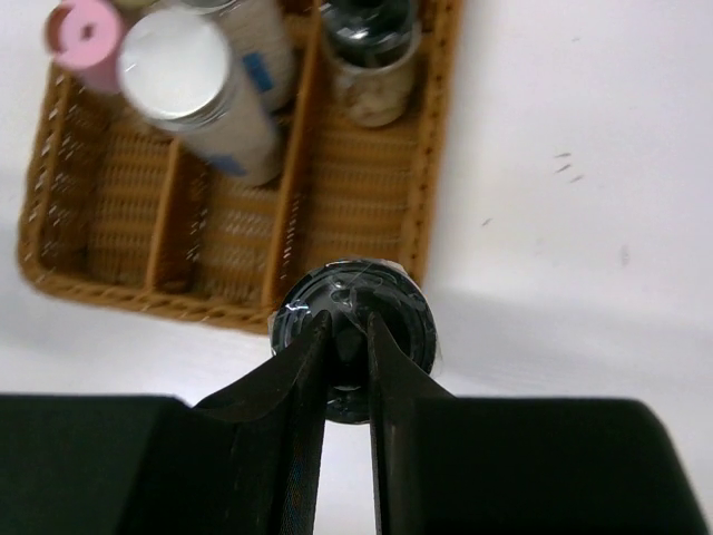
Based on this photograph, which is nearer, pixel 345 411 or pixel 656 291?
pixel 345 411

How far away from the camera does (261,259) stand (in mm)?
362

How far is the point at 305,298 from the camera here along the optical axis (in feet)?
0.514

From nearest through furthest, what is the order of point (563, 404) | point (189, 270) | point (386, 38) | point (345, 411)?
point (563, 404), point (345, 411), point (386, 38), point (189, 270)

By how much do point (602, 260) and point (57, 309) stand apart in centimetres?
46.4

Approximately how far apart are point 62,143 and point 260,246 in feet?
0.543

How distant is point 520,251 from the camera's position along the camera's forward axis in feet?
1.198

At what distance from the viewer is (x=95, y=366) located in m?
0.367

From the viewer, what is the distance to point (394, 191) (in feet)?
1.188

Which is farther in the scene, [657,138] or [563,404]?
[657,138]

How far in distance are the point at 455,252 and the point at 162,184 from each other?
25.4 centimetres

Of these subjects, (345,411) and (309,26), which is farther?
(309,26)

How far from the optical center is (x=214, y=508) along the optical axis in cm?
4.2

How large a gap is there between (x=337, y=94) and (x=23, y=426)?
1.128 feet

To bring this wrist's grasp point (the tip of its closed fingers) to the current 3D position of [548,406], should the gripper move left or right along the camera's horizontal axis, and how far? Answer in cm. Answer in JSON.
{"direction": "right", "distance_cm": 2.0}

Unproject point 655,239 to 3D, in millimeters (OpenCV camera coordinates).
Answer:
(243, -21, 364)

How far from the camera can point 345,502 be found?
1.160ft

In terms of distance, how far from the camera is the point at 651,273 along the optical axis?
0.362 metres

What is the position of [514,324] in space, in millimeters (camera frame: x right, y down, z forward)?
(122, 50, 362)

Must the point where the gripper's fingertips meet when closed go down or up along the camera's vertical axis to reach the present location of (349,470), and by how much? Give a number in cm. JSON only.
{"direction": "down", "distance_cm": 14.8}

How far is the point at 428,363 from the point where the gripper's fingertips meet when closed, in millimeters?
35

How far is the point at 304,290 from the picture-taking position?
15.7 centimetres

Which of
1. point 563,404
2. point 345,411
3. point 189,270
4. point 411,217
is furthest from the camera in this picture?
point 189,270

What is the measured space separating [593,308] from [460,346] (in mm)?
115

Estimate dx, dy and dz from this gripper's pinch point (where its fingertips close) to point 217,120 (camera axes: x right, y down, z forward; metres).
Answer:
(-0.074, -0.096, 0.085)

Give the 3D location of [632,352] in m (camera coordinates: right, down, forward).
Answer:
(0.220, 0.073, 0.359)

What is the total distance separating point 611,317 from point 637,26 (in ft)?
0.829
